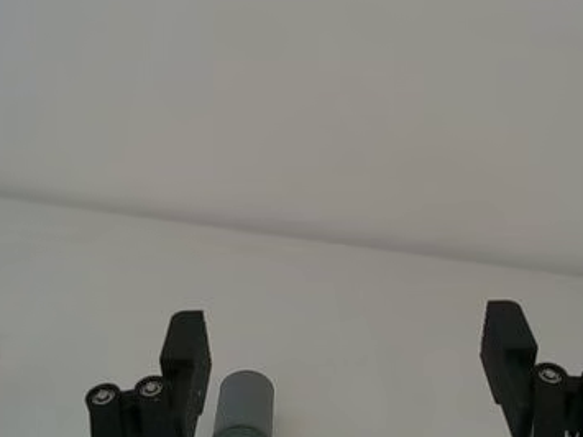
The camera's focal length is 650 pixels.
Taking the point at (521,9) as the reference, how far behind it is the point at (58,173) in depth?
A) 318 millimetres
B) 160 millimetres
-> B)
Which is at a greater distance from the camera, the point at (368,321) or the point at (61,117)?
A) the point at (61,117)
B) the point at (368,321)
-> A)
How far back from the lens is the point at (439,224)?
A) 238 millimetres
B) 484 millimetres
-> B)
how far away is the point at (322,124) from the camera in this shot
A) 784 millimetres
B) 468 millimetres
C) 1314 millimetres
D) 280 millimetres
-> B)
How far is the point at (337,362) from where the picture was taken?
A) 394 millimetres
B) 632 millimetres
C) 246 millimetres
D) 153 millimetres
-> A)
